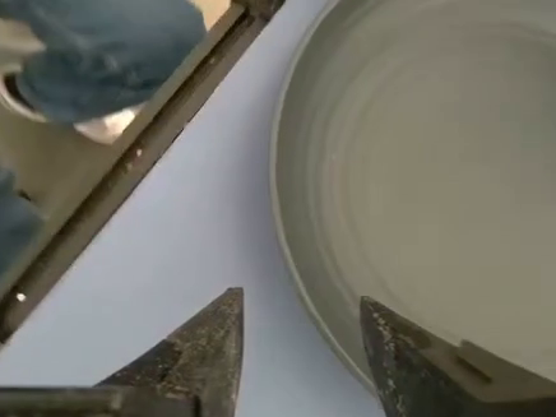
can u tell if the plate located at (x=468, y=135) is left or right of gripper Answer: right
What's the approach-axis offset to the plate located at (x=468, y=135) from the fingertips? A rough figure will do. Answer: 8 centimeters along the approach axis.
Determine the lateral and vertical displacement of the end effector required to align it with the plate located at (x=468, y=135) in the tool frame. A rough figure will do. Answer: Move the gripper 8 centimeters right and 3 centimeters up.
